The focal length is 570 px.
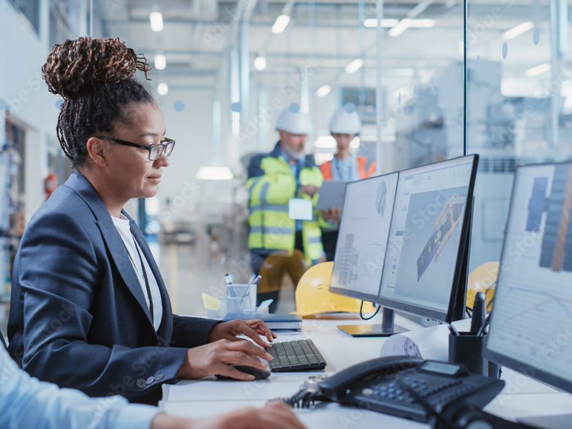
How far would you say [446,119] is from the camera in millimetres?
4852

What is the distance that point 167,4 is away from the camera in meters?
8.49

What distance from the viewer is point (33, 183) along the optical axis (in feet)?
22.5

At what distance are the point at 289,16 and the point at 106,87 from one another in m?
7.32

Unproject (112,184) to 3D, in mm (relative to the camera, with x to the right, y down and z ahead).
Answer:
(-446, -78, 1502)

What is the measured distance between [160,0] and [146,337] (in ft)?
26.2

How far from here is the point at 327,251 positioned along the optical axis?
421cm

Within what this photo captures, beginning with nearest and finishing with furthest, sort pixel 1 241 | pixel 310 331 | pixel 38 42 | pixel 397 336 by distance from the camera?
pixel 397 336 → pixel 310 331 → pixel 1 241 → pixel 38 42

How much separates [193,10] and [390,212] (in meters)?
7.39

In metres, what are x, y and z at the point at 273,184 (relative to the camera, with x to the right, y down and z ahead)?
(-0.09, -0.23, 4.43)

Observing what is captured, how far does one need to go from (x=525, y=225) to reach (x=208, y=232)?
7.13m

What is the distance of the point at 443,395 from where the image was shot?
859 mm

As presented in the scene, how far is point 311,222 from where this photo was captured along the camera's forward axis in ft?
14.0

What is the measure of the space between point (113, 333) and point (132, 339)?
0.07 meters

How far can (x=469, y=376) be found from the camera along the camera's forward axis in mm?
956

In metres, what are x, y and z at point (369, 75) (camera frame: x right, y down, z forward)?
(1.08, -1.80, 7.34)

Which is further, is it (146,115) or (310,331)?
(310,331)

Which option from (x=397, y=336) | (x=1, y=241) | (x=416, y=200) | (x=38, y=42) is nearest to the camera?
(x=397, y=336)

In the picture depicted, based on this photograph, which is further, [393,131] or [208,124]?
[208,124]

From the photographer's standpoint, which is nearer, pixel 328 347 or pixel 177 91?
pixel 328 347

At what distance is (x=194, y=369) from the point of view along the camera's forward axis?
1.22 meters

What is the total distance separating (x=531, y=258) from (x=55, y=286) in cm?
94

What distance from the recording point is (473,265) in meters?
4.05
